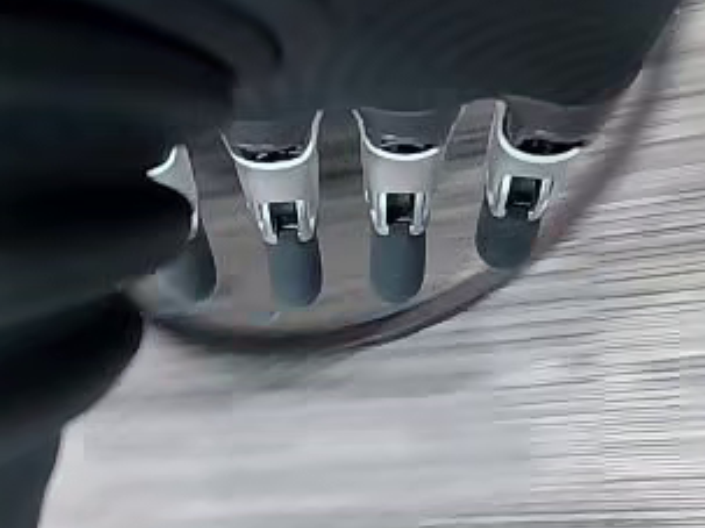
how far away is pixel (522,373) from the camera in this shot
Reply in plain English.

Its depth is about 62.5 centimeters.

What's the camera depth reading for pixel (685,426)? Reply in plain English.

That's 57.3 centimeters.

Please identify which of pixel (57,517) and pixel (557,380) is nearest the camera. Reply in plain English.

Pixel (557,380) is nearer.

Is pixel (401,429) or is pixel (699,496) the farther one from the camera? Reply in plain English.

Pixel (401,429) is further.

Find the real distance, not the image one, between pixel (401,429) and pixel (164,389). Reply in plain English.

approx 24.6 centimeters

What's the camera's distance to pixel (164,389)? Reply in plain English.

I'd say 72.2 centimeters.

